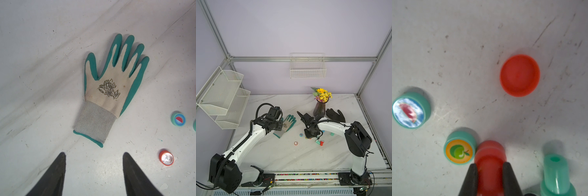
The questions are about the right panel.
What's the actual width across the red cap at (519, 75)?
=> 2.7 cm
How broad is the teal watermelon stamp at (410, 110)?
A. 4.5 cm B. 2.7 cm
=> B. 2.7 cm
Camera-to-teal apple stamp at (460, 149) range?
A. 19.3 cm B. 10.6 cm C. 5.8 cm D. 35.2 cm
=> B. 10.6 cm
